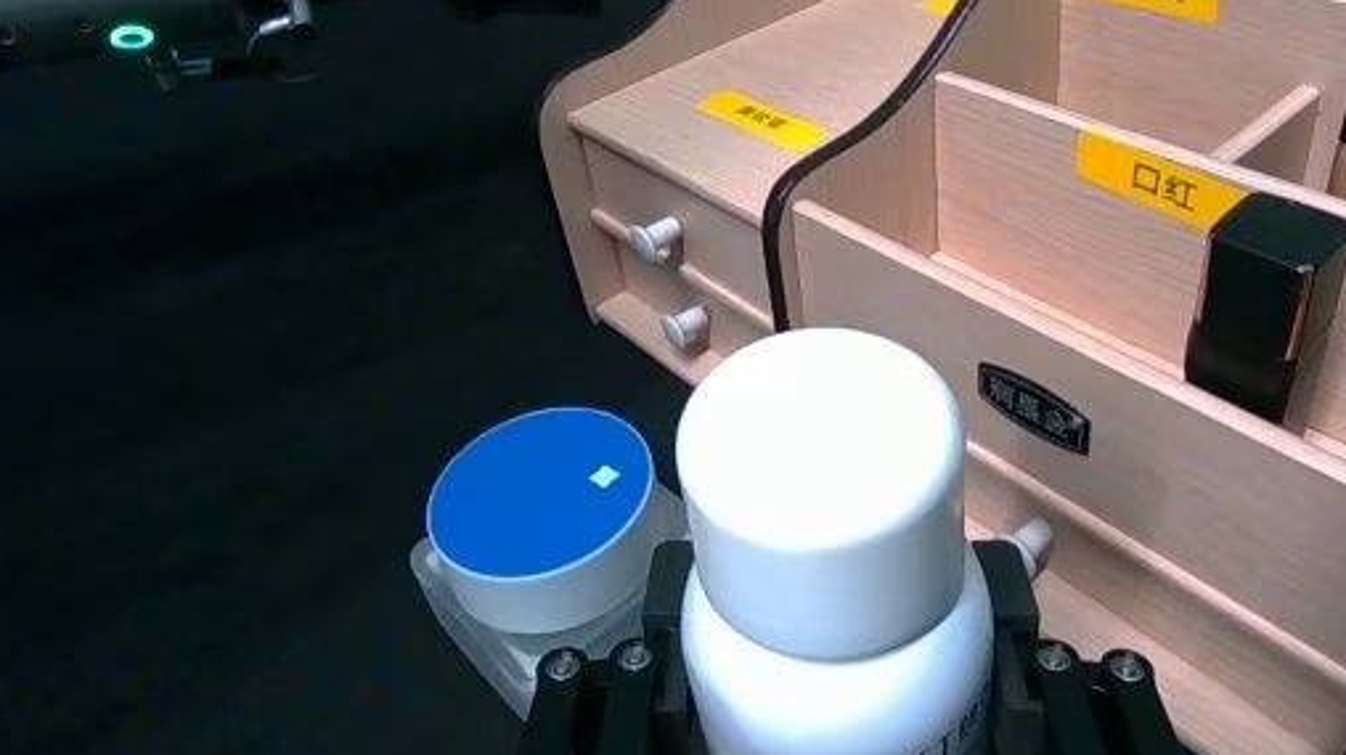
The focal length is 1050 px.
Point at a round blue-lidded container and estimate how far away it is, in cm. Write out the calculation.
Location: (539, 517)
Endpoints: (427, 520), (650, 520)
Size in pixels = 650 - 427 = 223 px
True size ≈ 5.3 cm
Distance = focal length · true size / size in pixels = 1050 · 5.3 / 223 = 25.0 cm
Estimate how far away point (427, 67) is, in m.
0.606
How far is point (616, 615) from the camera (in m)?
0.238
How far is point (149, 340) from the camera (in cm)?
40.8
